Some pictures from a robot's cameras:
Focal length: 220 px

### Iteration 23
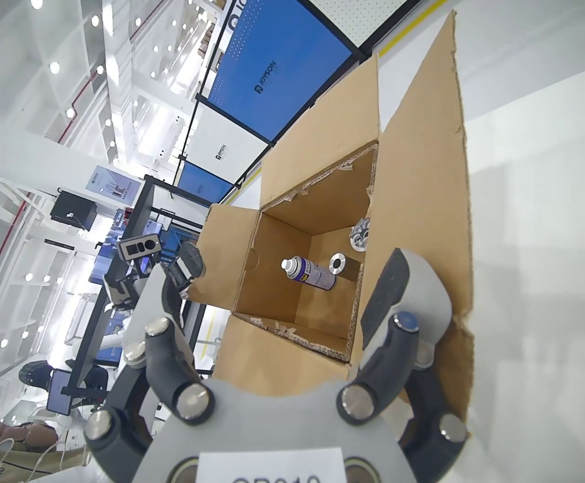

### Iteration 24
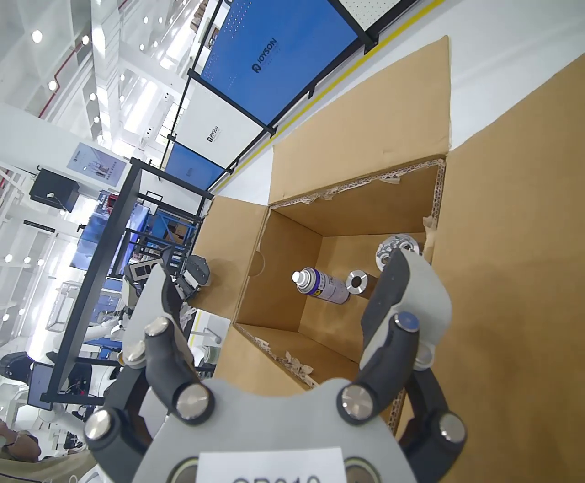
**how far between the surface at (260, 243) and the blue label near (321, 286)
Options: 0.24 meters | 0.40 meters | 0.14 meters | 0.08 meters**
0.14 meters

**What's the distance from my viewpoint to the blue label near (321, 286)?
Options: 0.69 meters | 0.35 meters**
0.35 meters

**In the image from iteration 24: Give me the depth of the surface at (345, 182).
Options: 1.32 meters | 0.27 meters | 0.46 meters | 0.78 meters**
0.27 meters

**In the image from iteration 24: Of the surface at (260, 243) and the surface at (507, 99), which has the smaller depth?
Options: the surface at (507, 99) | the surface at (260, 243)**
the surface at (260, 243)

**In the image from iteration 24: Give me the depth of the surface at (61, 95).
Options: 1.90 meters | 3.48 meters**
3.48 meters

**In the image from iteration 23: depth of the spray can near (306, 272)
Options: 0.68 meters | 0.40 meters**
0.40 meters

